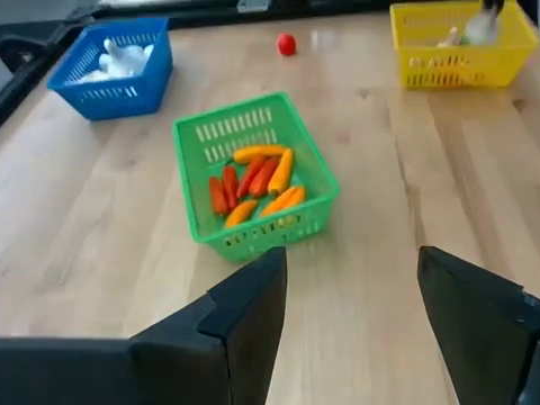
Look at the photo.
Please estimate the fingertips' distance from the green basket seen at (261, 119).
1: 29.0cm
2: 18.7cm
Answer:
1
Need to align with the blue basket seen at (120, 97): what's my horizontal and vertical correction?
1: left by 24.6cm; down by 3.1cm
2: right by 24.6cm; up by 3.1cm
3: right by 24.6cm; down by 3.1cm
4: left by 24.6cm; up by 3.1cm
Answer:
4
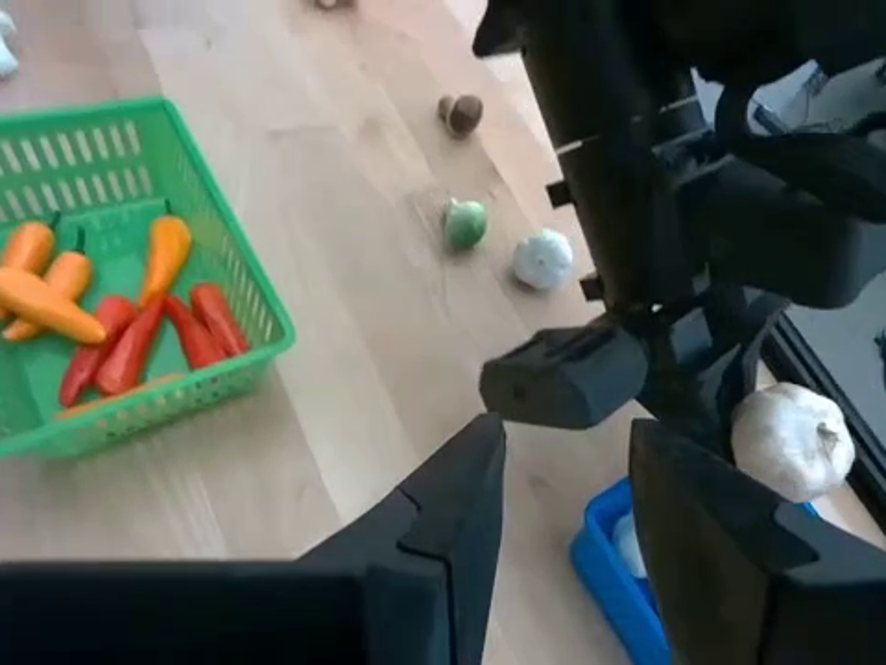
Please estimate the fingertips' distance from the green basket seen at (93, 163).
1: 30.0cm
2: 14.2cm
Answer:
1
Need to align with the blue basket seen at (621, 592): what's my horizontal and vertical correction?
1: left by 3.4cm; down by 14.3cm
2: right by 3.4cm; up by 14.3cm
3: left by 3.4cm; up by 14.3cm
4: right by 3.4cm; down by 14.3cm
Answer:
4
